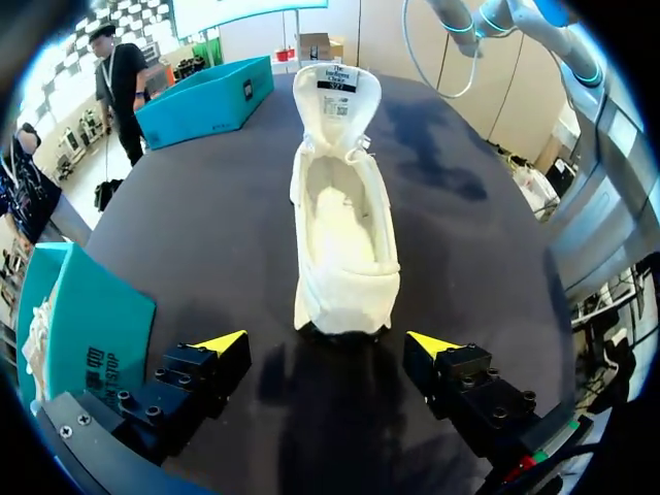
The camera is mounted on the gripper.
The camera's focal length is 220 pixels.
1. In terms of distance to the camera, which is greater: the tongue at (335, 98) or the shoe at (340, 237)?
The shoe
2. In terms of distance to the camera, which is greater: point (237, 323) or the table at (206, 206)?
The table at (206, 206)
3. In terms of distance to the camera, which is greater: point (211, 311) or point (431, 140)?
Point (431, 140)
4. In terms of distance to the camera, which is greater: point (473, 150) or point (186, 92)?
Point (473, 150)
5. Taking depth into account, what's the distance between point (152, 227) and point (265, 195)?
20.6 cm
6. Quick one: depth of point (152, 227)?
27.2 cm
7. Checking: how far is point (265, 195) from my camera right now?
29.7 cm
